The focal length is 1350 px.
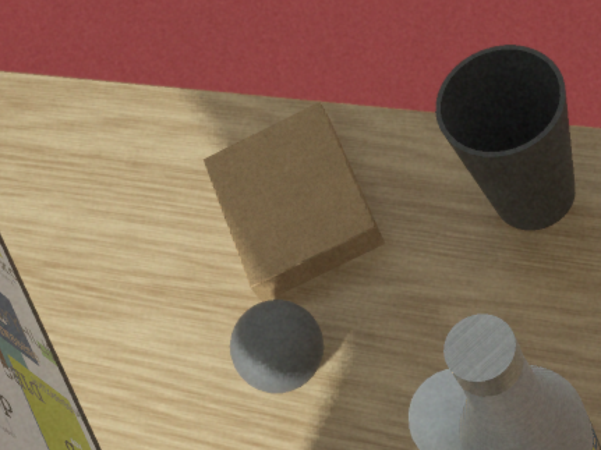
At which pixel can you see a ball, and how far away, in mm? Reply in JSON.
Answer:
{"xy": [276, 346], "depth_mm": 786}

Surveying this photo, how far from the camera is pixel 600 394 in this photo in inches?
30.04

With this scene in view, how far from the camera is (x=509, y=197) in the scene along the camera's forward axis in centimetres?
78.3

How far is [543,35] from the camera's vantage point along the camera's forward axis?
1.811m

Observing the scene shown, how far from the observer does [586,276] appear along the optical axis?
801 millimetres

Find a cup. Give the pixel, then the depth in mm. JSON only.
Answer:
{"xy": [506, 117], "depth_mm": 813}

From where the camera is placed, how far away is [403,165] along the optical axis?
881 millimetres

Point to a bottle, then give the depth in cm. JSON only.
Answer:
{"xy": [531, 443], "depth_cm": 59.2}

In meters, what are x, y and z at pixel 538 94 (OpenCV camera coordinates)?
(0.139, -0.077, 0.786)

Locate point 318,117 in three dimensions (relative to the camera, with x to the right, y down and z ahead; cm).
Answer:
(1.2, -7.1, 89.1)

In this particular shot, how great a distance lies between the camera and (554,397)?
23.46 inches

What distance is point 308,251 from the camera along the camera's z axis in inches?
33.26

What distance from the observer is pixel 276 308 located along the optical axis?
80.0cm
